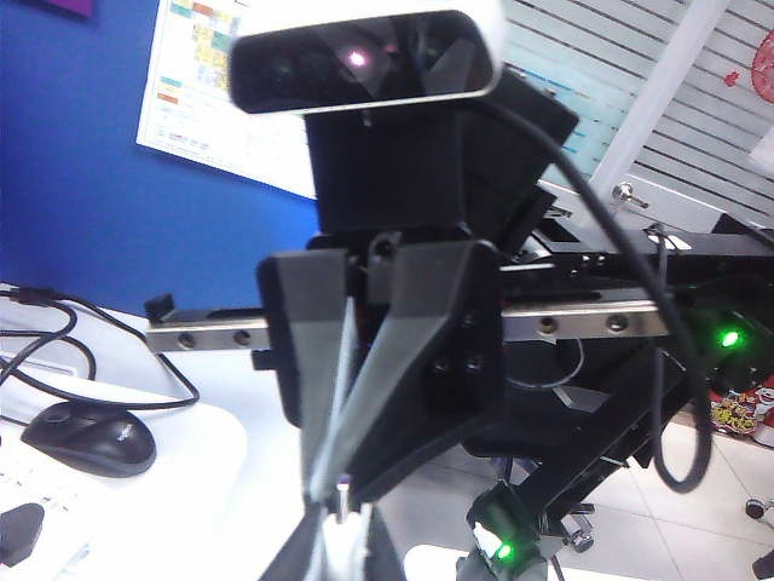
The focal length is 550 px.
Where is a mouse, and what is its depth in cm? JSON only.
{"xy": [103, 441], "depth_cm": 47.4}
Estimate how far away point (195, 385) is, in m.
0.680
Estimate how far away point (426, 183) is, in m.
0.177
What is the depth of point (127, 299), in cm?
73.4
